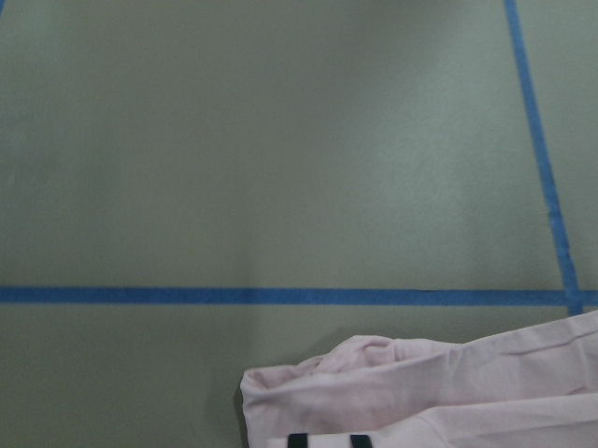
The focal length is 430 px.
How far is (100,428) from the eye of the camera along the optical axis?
0.815 ft

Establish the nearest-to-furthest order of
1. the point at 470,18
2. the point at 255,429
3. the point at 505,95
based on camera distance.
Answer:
the point at 255,429, the point at 505,95, the point at 470,18

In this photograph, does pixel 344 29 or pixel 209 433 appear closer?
pixel 209 433

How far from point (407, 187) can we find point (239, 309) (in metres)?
0.148

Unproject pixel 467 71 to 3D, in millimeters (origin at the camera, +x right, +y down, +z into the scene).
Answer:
(139, -129, 360)

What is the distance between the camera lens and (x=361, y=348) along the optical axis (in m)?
0.266

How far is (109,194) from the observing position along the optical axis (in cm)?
30.3

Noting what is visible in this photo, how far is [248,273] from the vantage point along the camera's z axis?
287mm

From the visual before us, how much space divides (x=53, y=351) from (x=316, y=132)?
0.229m

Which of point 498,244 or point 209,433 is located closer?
point 209,433

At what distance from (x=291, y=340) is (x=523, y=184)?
0.680 ft

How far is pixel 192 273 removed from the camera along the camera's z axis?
285 mm

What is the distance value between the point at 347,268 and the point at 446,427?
0.111 meters

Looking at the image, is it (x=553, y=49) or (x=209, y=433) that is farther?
(x=553, y=49)

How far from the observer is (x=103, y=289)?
277 millimetres

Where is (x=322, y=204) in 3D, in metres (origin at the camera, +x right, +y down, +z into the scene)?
(0.017, -0.015, 0.308)

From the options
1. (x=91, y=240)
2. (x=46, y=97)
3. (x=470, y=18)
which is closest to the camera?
(x=91, y=240)

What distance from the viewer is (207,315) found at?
0.275 m

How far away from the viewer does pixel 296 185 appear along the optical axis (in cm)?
31.3

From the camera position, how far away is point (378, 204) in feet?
1.021

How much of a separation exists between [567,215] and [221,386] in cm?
27.1

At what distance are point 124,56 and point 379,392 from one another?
0.311 m

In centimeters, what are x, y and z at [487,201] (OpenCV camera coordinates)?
(13.7, -1.9, 31.8)
